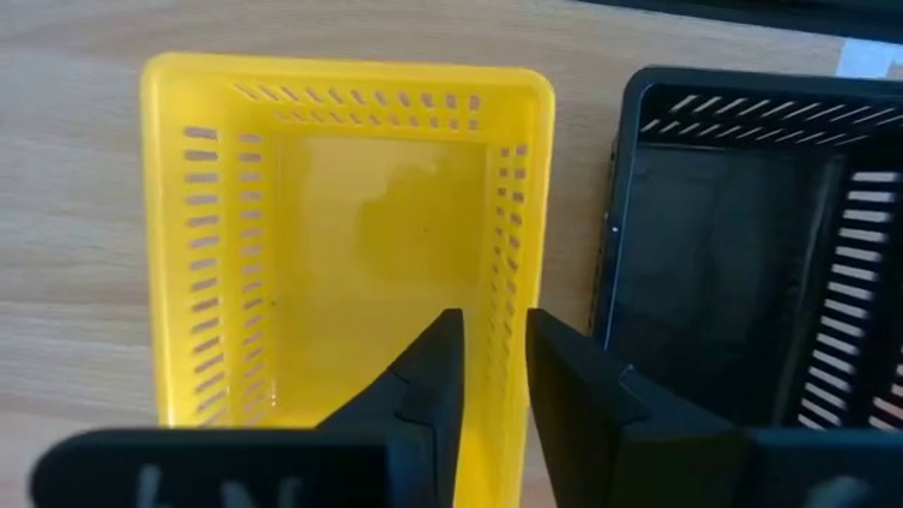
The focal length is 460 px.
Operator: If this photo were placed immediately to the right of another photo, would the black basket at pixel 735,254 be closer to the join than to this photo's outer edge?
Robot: no
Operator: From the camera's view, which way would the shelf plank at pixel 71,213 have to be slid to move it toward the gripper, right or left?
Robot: right
